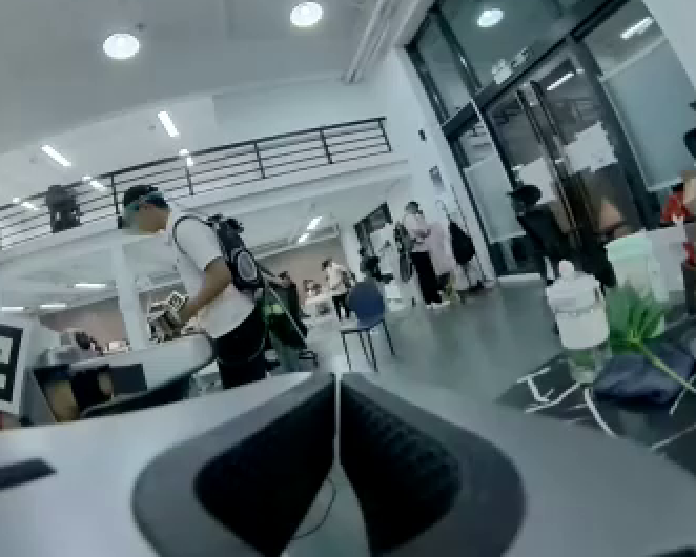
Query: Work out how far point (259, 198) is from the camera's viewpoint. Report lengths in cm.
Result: 458.2
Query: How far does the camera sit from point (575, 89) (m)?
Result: 2.552
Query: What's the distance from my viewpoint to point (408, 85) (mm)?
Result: 4497
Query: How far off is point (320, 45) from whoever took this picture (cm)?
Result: 462.2
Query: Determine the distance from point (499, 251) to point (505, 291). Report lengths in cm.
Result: 75.2
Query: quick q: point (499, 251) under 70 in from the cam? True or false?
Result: False
